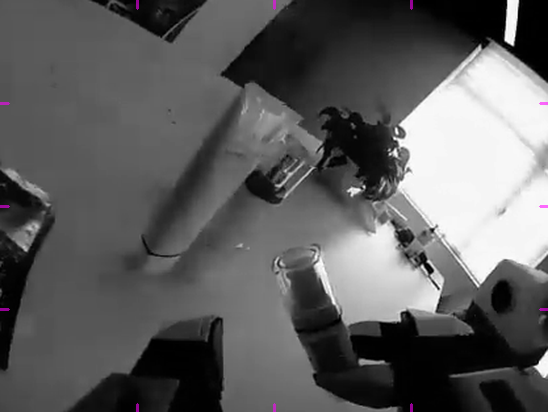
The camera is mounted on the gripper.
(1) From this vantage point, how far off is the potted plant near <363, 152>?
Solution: 2.9 feet.
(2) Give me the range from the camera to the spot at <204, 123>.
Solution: 1.9 feet.
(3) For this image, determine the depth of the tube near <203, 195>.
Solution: 0.6 feet.
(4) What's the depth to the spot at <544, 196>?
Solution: 4.8 feet.
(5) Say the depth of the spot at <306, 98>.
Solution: 9.3 feet.
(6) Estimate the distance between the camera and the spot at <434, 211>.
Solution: 6.8 feet.
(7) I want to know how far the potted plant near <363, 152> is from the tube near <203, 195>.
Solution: 2.6 feet.
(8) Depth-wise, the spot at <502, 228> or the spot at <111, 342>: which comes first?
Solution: The spot at <111, 342>.
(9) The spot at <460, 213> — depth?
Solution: 6.3 feet.
